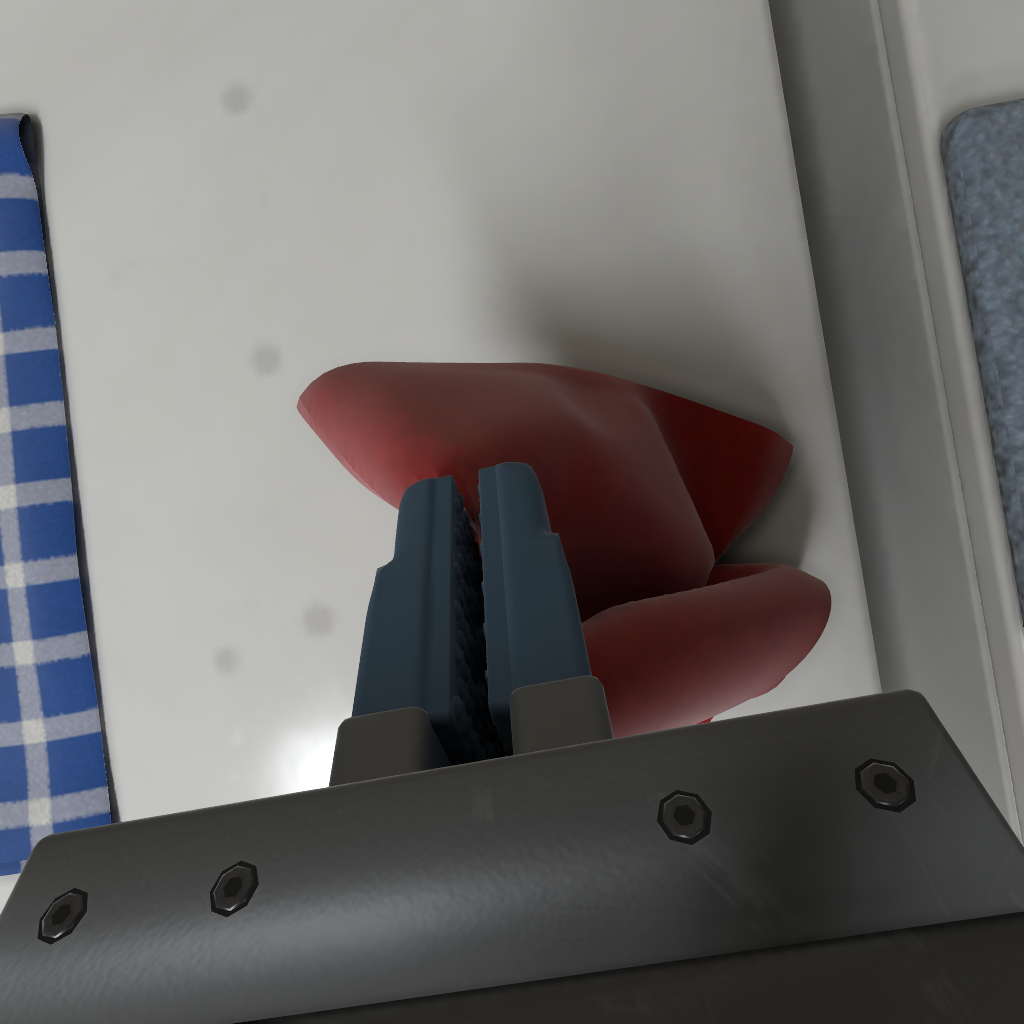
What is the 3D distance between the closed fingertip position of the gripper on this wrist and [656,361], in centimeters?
15.9

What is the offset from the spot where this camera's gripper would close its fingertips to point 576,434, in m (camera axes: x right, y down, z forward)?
(0.022, -0.026, 0.034)

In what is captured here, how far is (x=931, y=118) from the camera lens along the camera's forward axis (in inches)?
10.03

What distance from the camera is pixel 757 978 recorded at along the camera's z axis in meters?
0.047

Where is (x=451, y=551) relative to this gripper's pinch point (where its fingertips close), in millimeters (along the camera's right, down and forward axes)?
(-5, 0, -28)

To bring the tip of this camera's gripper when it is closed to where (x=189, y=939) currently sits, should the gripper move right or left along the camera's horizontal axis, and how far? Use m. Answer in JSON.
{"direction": "left", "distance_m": 0.025}

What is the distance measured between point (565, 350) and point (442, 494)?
0.166 metres

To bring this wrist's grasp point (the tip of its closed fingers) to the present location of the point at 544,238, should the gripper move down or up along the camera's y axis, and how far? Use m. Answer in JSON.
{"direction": "up", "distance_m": 0.120}

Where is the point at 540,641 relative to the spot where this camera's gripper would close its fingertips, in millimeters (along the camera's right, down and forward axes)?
(9, 11, -47)

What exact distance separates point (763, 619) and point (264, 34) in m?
0.315

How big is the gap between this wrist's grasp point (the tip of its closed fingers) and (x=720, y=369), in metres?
0.168

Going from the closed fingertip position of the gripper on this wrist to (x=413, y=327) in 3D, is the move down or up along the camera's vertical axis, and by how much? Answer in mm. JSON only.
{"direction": "up", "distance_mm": 84}

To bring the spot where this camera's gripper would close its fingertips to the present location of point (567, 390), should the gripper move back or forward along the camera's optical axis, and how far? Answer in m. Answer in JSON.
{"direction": "forward", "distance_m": 0.067}

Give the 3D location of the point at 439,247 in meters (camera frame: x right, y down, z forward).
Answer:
(-0.031, -0.112, 0.269)

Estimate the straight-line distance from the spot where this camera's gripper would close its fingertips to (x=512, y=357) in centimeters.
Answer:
15.2

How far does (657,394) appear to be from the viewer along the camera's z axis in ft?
0.767

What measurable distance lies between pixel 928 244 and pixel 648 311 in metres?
0.120

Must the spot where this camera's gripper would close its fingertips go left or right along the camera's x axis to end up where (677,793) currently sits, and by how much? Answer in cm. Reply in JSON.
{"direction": "right", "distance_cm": 2.0}

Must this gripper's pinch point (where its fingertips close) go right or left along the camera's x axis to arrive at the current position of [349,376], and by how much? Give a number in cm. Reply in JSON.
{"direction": "left", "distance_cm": 3.8}

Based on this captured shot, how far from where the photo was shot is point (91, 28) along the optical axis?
286 millimetres
